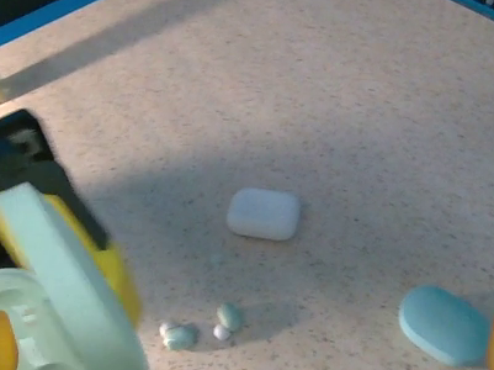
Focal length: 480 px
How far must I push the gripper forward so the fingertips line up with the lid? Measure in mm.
10 millimeters
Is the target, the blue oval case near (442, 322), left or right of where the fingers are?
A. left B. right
B
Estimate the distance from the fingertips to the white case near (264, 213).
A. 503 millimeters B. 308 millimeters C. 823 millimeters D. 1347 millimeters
B
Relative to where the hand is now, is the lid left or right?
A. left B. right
A
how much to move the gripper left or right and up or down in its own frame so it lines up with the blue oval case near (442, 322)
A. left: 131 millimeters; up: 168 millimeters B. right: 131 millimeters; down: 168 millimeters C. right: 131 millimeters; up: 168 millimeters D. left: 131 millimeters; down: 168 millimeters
B
